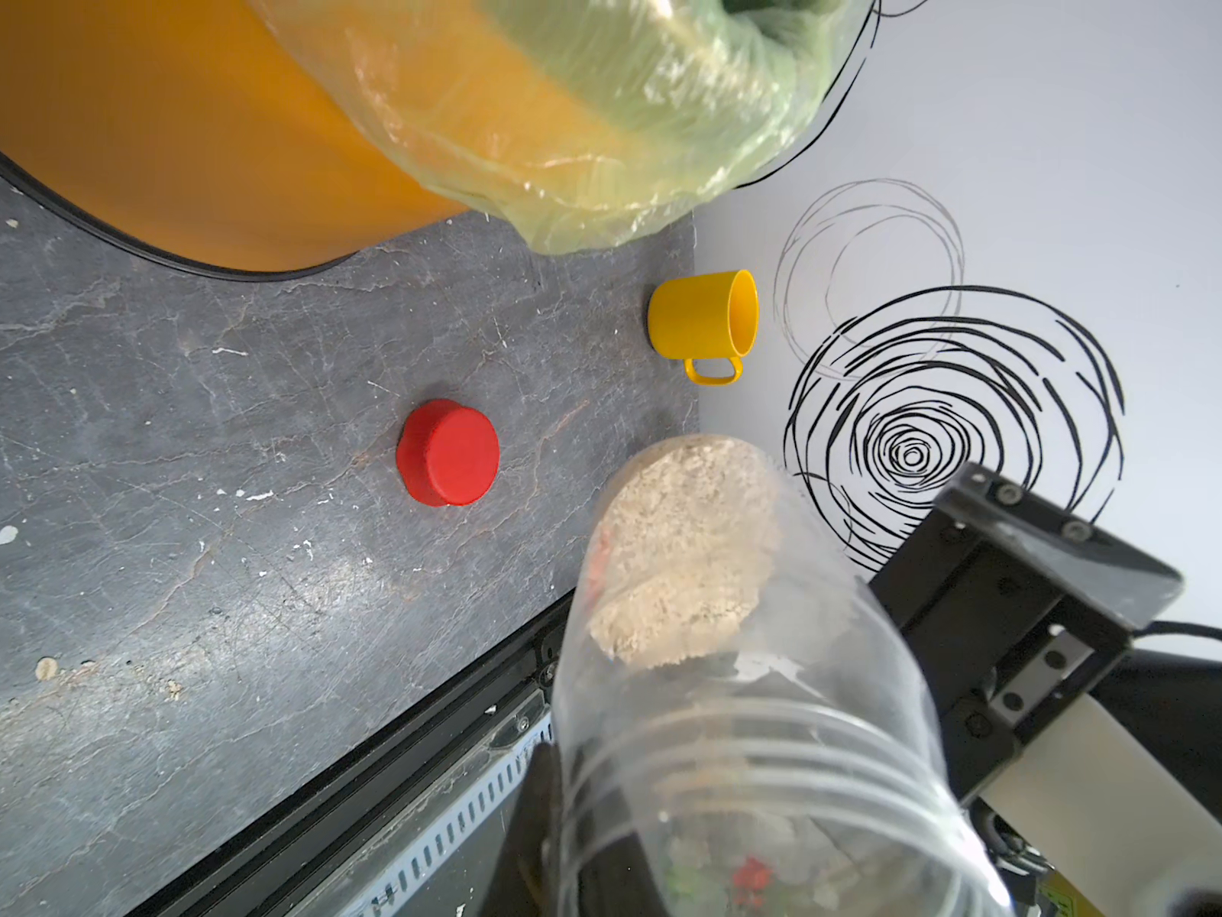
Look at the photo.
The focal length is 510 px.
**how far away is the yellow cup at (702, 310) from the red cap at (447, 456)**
0.310 meters.

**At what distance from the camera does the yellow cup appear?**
0.516 meters.

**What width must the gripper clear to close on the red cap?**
0.070 meters.

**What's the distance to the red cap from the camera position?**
0.344 meters.

